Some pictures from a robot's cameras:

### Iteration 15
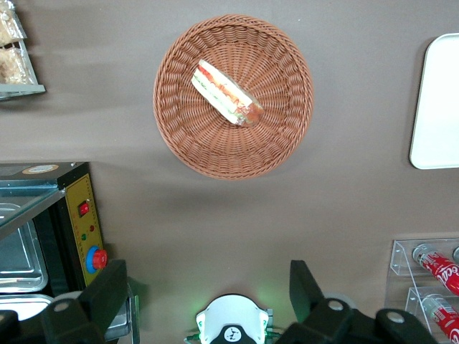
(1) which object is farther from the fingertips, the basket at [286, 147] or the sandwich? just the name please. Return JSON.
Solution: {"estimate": "basket"}

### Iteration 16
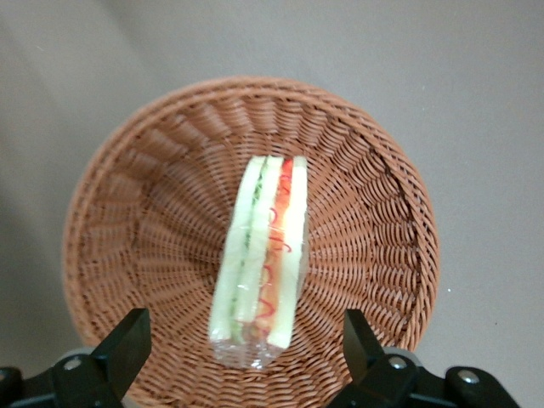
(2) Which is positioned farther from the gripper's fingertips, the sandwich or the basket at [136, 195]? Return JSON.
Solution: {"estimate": "basket"}
